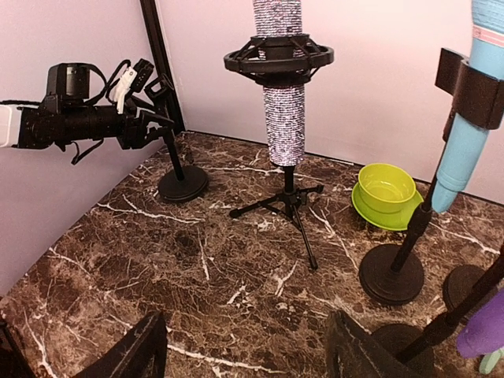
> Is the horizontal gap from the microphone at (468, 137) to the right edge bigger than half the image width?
no
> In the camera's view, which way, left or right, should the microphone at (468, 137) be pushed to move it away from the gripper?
right
